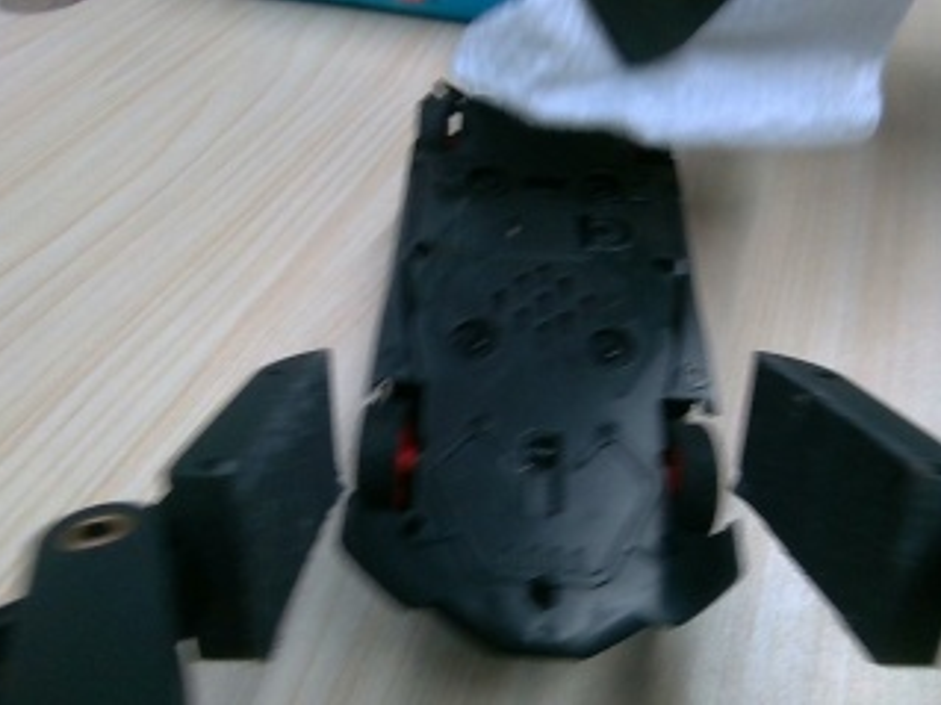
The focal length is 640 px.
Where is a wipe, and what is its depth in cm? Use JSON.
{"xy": [768, 84], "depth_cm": 13.6}
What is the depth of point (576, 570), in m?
0.084
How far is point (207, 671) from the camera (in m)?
0.112
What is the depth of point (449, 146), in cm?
14.5
